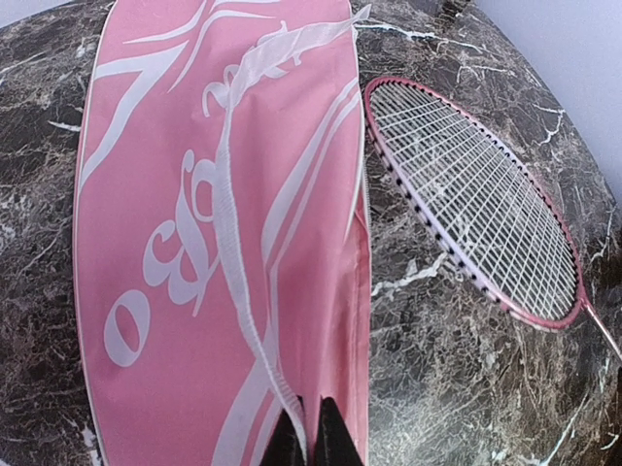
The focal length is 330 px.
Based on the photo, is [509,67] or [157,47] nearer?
[157,47]

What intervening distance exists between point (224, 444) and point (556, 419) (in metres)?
0.281

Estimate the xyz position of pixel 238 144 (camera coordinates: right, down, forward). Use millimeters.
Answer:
(-38, -54, 192)

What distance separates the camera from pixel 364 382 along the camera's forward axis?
0.181 m

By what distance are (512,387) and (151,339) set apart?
0.841 feet

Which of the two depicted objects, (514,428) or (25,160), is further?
(514,428)

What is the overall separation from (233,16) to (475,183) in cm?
25.1

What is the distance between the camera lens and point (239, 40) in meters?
0.222

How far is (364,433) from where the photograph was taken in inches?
6.68

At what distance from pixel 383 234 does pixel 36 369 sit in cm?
23.0

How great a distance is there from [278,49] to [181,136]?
4.26 inches

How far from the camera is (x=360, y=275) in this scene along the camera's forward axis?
0.655 ft

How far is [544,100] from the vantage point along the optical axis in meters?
0.383

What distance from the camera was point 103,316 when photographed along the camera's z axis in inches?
6.05

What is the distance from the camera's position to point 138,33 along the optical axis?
8.34 inches

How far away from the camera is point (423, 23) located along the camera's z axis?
1.137 ft

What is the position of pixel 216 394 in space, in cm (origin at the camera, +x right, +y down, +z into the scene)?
(-4.5, 8.3, 15.5)

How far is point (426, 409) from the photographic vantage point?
0.603 feet

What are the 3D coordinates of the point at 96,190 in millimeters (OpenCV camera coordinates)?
(-122, -26, 170)

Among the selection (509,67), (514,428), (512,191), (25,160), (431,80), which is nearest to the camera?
(25,160)

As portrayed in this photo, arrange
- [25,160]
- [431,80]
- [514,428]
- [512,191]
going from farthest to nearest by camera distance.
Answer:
[431,80] > [512,191] > [514,428] > [25,160]

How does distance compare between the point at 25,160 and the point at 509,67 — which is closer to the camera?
the point at 25,160

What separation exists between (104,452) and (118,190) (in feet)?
0.484
